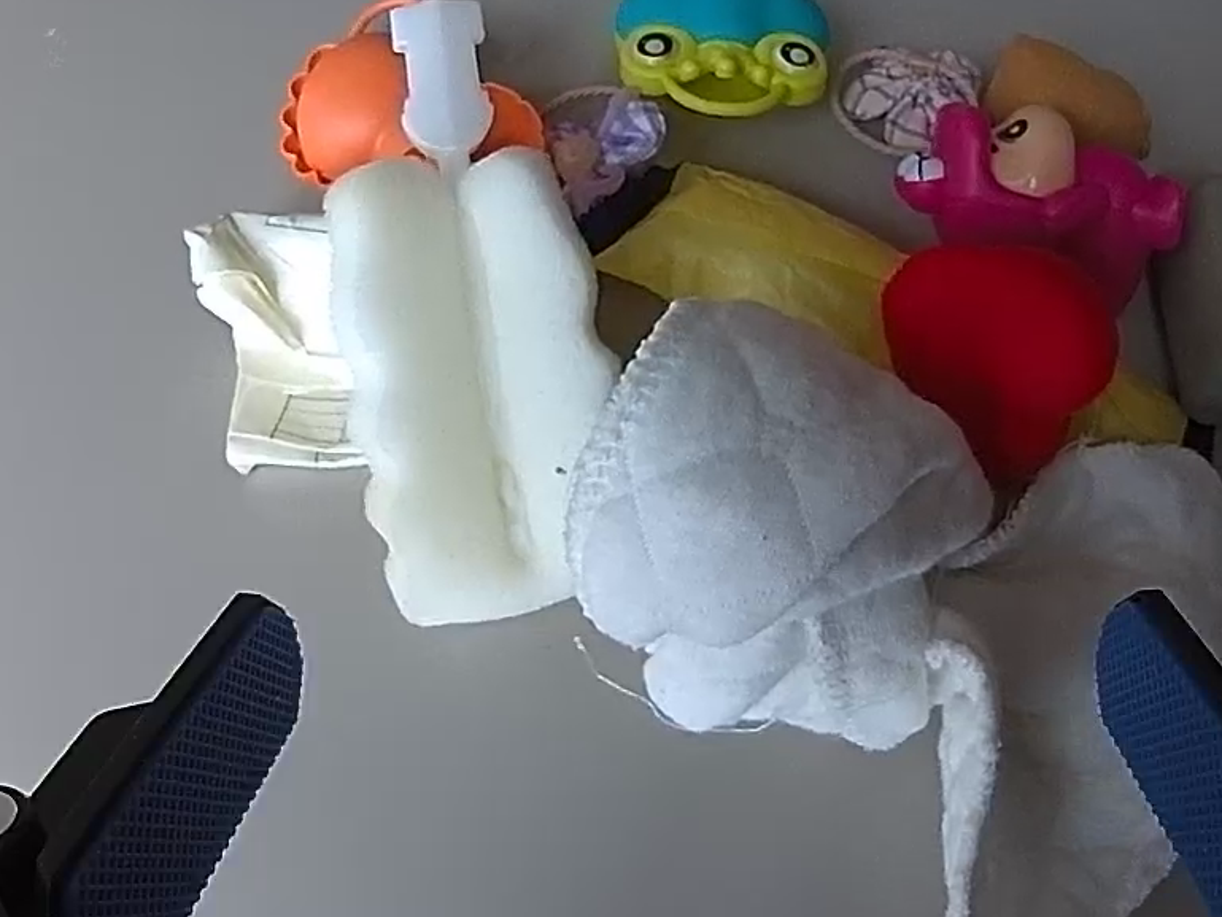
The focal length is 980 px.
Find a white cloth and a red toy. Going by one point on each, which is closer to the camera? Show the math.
White cloth: pixel (774, 522), depth: about 12.4 cm
Red toy: pixel (1003, 336), depth: about 16.1 cm
Comparison: 12.4 < 16.1
Answer: white cloth
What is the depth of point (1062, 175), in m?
0.203
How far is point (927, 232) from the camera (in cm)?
23.0
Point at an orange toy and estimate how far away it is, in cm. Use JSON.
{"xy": [350, 91], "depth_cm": 20.8}
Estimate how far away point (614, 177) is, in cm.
21.2
